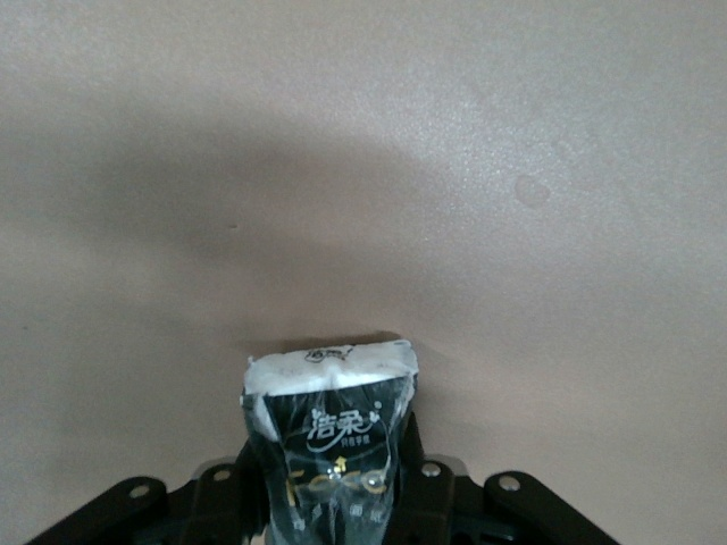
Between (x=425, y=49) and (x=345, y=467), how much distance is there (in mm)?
117

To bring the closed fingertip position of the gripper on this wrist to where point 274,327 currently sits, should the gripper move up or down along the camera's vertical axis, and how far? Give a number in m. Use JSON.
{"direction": "up", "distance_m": 0.043}

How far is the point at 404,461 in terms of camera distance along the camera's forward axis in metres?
0.124

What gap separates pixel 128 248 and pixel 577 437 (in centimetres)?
16.3

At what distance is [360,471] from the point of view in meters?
0.118

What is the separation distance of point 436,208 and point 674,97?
76mm

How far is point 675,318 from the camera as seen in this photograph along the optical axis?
145mm

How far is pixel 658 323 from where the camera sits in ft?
0.476

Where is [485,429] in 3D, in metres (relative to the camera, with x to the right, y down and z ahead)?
(0.042, 0.054, 0.152)

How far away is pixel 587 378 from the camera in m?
0.149

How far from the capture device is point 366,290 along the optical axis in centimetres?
13.8

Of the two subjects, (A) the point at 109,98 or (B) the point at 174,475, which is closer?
(A) the point at 109,98

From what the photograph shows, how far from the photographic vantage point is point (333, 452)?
118 mm

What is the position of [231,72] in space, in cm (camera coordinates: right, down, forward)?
(-3.8, -5.6, 12.2)

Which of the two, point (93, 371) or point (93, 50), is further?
point (93, 371)

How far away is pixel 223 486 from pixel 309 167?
8.9 centimetres

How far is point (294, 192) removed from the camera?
5.13 inches

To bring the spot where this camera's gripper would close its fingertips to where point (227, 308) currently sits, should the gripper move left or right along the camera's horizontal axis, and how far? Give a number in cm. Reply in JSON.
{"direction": "left", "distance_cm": 3.3}

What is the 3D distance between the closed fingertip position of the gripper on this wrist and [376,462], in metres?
0.047

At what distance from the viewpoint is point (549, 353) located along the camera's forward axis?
0.146m

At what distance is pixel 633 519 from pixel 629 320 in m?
0.081

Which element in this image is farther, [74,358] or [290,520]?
[74,358]

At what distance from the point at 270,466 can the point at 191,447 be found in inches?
1.85

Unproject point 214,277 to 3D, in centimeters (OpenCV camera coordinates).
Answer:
(-4.7, 0.1, 13.6)

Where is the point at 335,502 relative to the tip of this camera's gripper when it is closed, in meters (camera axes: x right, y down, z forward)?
(0.003, 0.001, -0.047)
